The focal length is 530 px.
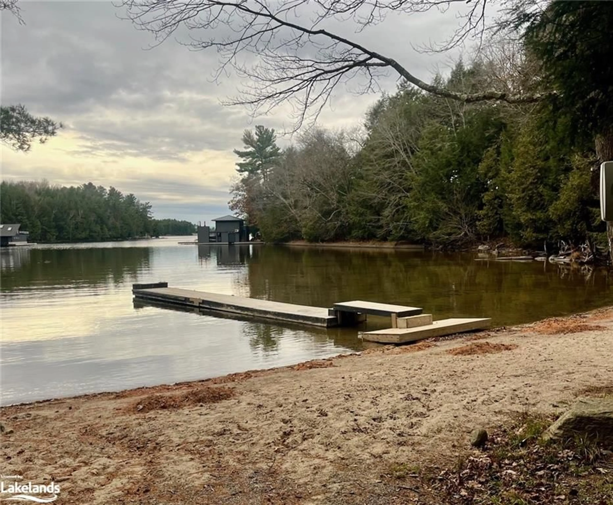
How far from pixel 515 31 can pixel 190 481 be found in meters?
4.53

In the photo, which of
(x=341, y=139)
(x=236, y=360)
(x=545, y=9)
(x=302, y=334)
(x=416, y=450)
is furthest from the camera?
(x=341, y=139)

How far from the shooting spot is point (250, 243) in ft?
212

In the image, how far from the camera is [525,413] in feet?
12.7

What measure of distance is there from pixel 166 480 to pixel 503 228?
34088 millimetres

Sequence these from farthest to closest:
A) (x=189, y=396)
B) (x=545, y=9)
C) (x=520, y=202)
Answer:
(x=520, y=202)
(x=189, y=396)
(x=545, y=9)

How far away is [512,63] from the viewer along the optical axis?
20594 mm

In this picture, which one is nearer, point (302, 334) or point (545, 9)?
point (545, 9)

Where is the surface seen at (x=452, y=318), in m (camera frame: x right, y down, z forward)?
(3.05, 1.37, 11.10)

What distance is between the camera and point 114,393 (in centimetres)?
627

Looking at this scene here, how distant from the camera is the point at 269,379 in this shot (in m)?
6.31

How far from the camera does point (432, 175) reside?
3616cm

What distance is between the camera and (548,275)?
1948 centimetres

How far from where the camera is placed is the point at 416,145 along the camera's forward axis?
135 ft

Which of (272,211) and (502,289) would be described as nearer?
(502,289)

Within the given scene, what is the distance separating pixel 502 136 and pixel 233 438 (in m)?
31.0

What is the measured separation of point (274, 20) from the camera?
4461 mm

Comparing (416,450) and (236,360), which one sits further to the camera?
(236,360)

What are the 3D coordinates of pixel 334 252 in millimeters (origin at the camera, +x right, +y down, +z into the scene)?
(2082, -29, 39312)

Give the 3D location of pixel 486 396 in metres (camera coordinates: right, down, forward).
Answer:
(1.52, 1.21, 4.48)

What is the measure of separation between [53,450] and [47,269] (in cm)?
2455

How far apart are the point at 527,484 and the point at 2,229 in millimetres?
73754

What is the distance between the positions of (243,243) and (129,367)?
57.8m
